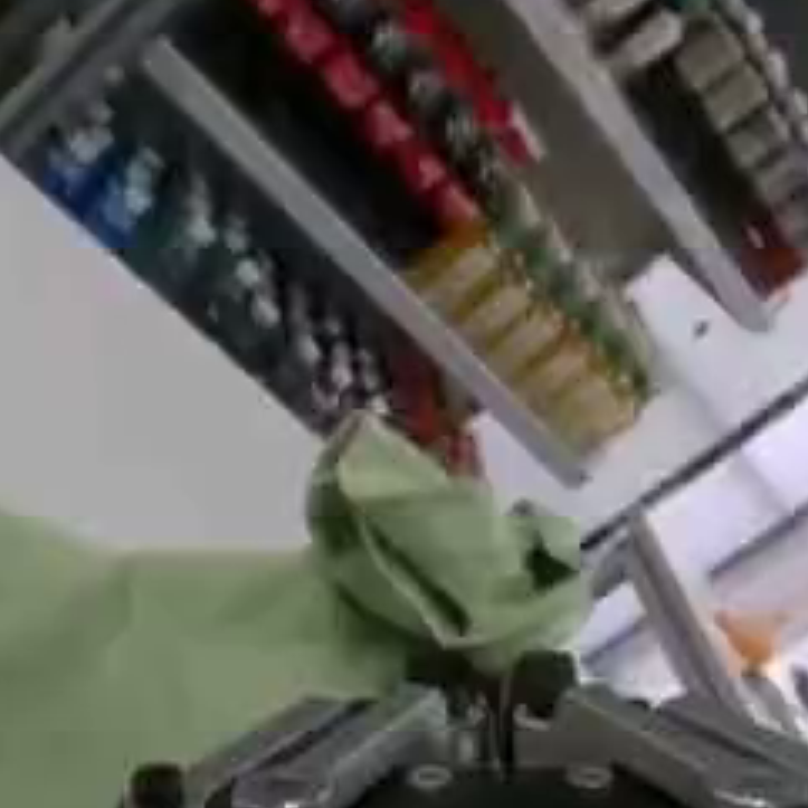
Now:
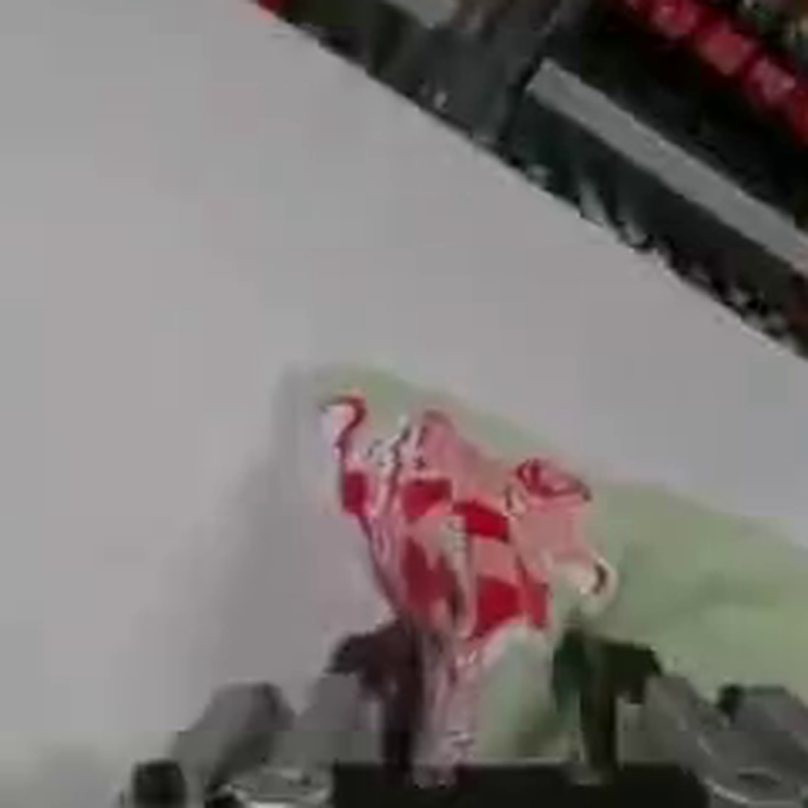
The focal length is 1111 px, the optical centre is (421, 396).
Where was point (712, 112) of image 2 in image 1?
[327, 140]
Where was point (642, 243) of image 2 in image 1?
[242, 252]
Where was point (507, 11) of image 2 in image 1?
out of view
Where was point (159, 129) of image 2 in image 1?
out of view
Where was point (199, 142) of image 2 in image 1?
out of view
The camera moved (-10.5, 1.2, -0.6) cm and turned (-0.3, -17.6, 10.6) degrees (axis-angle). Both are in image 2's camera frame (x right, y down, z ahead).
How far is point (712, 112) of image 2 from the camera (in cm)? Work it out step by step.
Match in image 1: (327, 140)
Lens distortion: small
Corrected for the turn = (327, 140) rotated by (0.3, 17.6, -10.6) degrees = (623, 120)
Shift in x = 623 - 712 = -89 px
Pixels from centre = 623 - 421 = 202 px
Depth = (focal length · move right - pixels from centre · move ahead) / shift = (1111 · (-10.5) - 202 · (-0.6)) / (-89) = (-11665.5 - (-121.2)) / (-89) = -11544.3 / (-89) = 129.7 cm
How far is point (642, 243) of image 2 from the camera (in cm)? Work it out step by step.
Match in image 1: (242, 252)
Lens distortion: small
Corrected for the turn = (242, 252) rotated by (0.3, 17.6, -10.6) degrees = (560, 250)
Shift in x = 560 - 642 = -82 px
Pixels from centre = 560 - 421 = 139 px
Depth = (focal length · move right - pixels from centre · move ahead) / shift = (1111 · (-10.5) - 139 · (-0.6)) / (-82) = (-11665.5 - (-83.4)) / (-82) = -11582.1 / (-82) = 141.2 cm
